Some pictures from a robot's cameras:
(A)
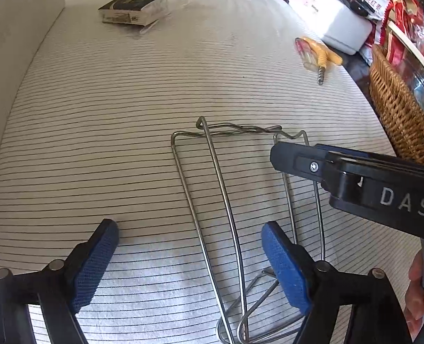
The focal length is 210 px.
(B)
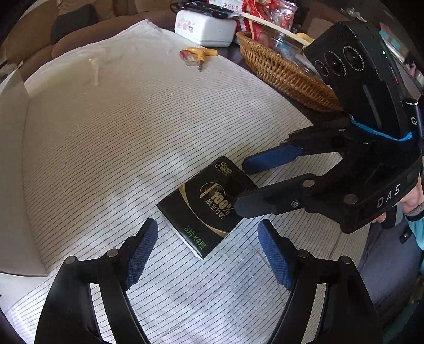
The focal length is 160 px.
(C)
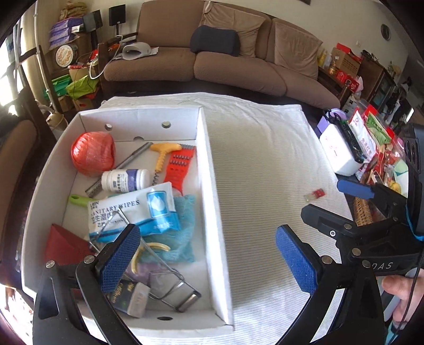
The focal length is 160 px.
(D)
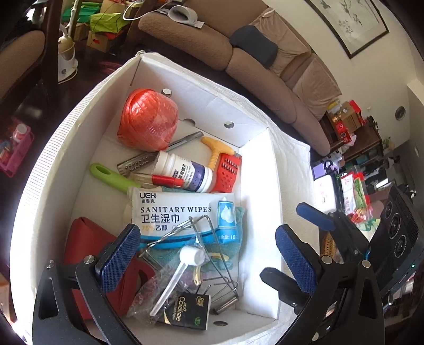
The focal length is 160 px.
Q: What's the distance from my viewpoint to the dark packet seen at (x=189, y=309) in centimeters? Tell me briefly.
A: 15 centimetres or so.
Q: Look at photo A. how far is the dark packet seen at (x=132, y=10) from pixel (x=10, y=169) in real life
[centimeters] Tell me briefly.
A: About 20 centimetres apart.
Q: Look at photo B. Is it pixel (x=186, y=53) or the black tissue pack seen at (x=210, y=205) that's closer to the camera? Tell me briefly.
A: The black tissue pack seen at (x=210, y=205) is nearer the lens.
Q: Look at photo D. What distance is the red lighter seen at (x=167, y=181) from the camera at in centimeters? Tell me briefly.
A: The depth is 23 centimetres.
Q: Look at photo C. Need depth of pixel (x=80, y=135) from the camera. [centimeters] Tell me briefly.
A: Roughly 25 centimetres from the viewpoint.
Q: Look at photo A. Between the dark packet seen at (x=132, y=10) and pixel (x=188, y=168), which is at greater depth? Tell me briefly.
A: Looks like the dark packet seen at (x=132, y=10).
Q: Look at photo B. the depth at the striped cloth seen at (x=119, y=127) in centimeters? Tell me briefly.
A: It's roughly 17 centimetres from the lens.
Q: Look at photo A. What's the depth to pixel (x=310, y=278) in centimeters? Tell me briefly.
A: 7 centimetres.
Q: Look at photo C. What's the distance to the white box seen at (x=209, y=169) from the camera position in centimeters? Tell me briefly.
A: Around 24 centimetres.
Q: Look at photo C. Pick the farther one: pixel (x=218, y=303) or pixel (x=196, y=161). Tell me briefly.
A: Pixel (x=196, y=161), by depth.
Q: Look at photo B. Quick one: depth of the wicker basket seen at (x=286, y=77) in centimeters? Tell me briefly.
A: Somewhere near 23 centimetres.
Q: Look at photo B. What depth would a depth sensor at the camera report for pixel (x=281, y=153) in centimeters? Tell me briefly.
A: About 15 centimetres.
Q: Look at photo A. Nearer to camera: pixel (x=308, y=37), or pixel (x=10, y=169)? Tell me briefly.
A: It looks like pixel (x=10, y=169) is nearer.
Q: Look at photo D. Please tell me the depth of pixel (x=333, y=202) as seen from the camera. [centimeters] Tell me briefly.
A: Around 50 centimetres.
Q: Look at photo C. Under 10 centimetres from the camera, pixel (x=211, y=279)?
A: no
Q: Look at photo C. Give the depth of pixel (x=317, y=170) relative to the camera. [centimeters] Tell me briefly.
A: Maybe 42 centimetres.
